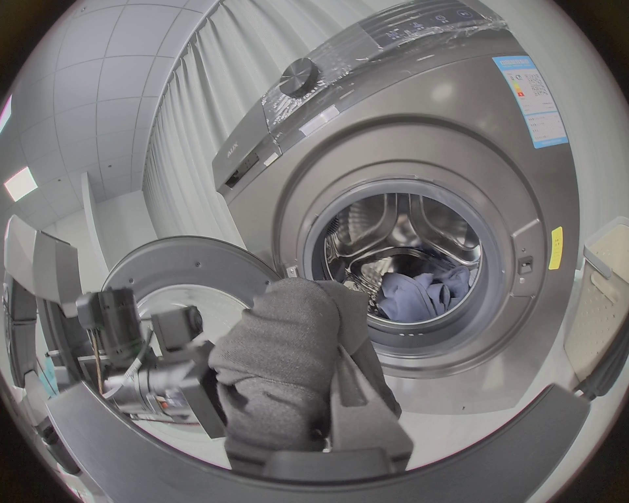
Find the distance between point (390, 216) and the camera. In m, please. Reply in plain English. Roughly 0.469 m from the viewpoint.
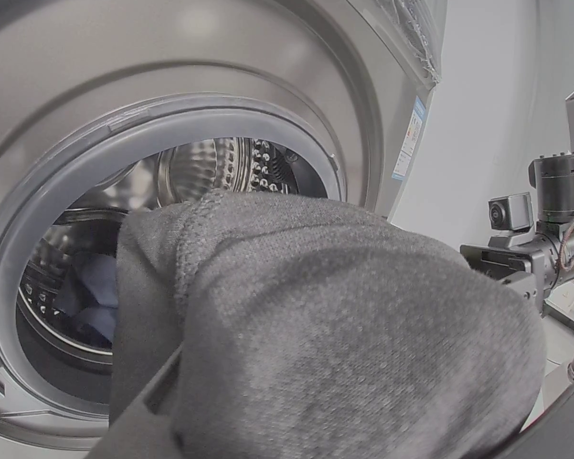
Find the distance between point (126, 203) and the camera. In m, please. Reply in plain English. Roughly 0.366 m from the viewpoint.
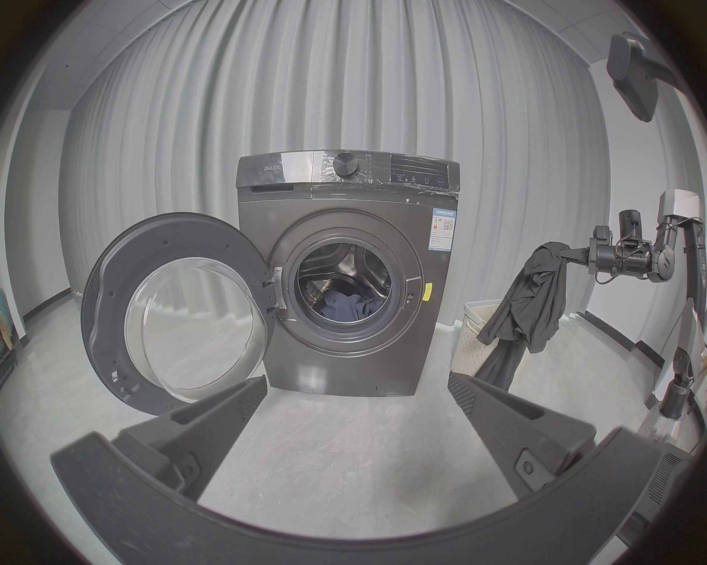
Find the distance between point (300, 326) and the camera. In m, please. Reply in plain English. Roughly 0.597 m from the viewpoint.
